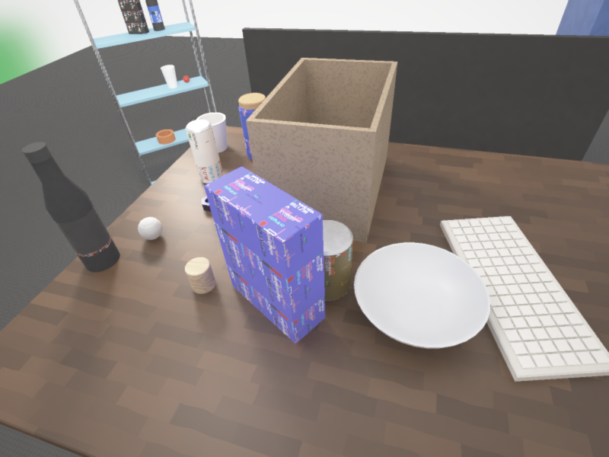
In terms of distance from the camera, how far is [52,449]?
1.314 metres

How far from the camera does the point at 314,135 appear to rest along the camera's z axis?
1.801ft

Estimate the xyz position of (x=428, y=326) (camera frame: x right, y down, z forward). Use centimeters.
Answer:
(17.8, 14.1, 52.6)

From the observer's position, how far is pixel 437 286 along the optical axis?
1.881 feet

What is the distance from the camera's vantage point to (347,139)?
0.538 metres

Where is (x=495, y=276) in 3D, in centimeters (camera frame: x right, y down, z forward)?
(29.8, 7.5, 57.0)

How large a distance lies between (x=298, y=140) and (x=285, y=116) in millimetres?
170

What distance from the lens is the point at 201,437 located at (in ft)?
1.429

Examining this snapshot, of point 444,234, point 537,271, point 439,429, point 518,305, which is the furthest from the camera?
point 444,234

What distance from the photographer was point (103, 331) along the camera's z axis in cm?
55.3

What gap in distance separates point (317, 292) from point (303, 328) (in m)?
0.062

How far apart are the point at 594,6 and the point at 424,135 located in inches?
48.19

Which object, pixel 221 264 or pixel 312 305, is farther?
pixel 221 264

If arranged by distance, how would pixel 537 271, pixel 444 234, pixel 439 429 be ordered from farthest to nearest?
pixel 444 234 > pixel 537 271 > pixel 439 429

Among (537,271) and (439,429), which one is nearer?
(439,429)

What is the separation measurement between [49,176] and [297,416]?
1.578ft

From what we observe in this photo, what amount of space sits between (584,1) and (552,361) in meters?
2.095

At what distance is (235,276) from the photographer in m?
0.567

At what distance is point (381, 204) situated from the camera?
29.32 inches

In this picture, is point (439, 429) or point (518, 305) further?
point (518, 305)

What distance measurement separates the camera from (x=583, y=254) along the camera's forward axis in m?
0.618

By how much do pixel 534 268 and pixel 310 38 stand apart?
0.895 m

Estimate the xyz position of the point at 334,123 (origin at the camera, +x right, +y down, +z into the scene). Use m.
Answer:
(0.069, -0.244, 0.843)
